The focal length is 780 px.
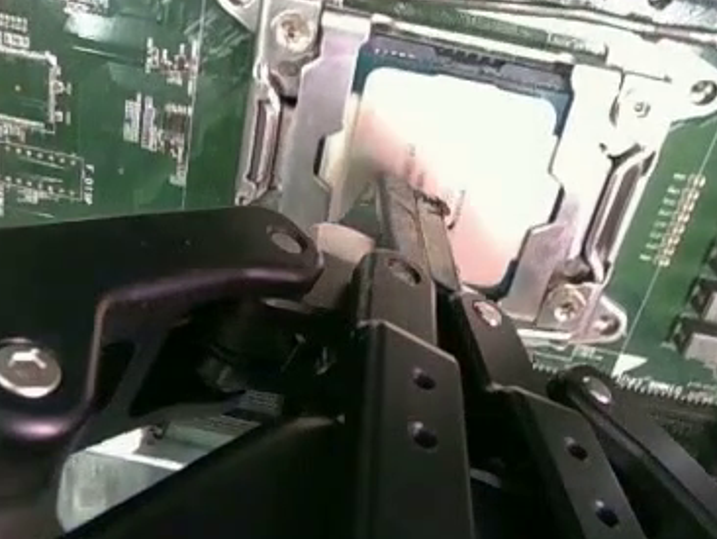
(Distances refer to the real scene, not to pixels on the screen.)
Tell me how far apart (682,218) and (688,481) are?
7.9 centimetres

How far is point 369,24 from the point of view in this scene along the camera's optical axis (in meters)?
0.150

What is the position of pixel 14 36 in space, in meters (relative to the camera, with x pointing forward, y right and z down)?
(0.162, -0.073, -0.049)

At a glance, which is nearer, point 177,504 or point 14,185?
point 177,504

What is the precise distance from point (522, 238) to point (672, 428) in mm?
67

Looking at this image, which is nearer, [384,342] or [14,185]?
[384,342]

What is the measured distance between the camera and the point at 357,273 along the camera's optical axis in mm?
120

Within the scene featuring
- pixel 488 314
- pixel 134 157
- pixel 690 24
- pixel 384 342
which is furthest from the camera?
pixel 134 157

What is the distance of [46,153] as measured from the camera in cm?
17.4

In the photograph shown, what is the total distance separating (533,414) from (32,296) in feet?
0.199

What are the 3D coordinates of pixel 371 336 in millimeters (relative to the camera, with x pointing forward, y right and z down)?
(98, 2, 8)

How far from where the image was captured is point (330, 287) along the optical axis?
0.386 feet

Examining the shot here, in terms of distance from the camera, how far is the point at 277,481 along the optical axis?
78 mm

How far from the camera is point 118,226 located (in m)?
0.096

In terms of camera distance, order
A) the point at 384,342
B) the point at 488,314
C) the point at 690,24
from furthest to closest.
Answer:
the point at 690,24
the point at 488,314
the point at 384,342

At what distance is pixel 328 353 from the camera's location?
111 millimetres

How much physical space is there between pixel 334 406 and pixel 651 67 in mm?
101

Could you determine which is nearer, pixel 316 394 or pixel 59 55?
pixel 316 394

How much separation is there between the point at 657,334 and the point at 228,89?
113mm

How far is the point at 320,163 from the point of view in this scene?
16.2cm

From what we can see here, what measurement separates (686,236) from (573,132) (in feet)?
0.128

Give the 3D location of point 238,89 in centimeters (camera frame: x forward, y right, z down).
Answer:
(16.3, -2.6, -3.8)

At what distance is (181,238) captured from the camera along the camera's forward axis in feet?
0.329
